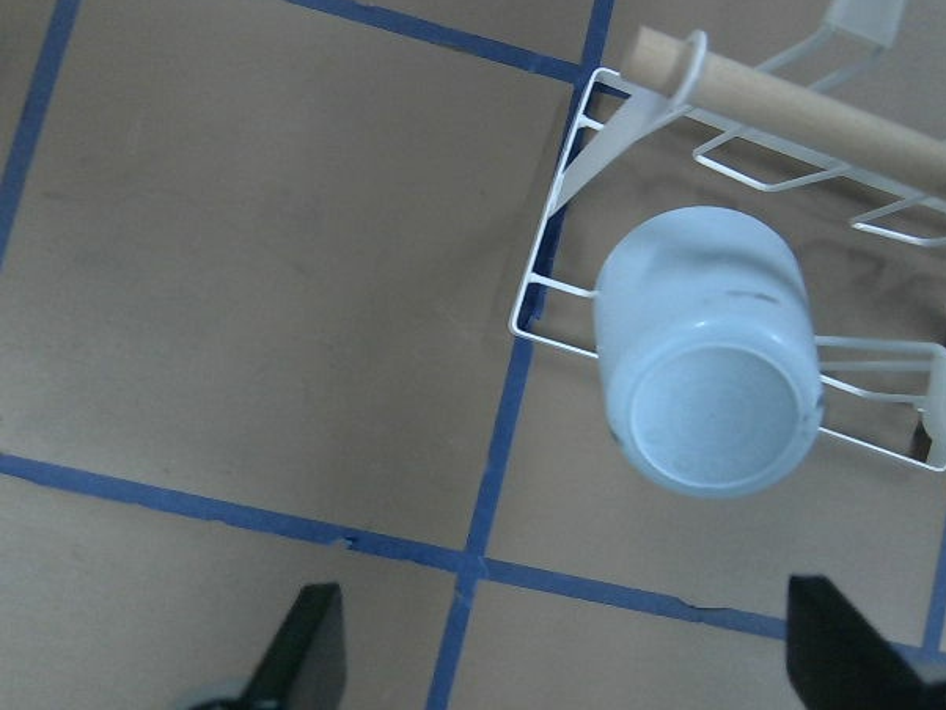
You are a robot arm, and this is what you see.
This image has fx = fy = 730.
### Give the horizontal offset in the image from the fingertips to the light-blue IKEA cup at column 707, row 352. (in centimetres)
right: 4.0 centimetres

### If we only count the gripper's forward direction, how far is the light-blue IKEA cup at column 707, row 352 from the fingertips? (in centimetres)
about 3.5 centimetres

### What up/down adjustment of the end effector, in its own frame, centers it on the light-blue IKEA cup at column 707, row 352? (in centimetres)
up: 4.9 centimetres

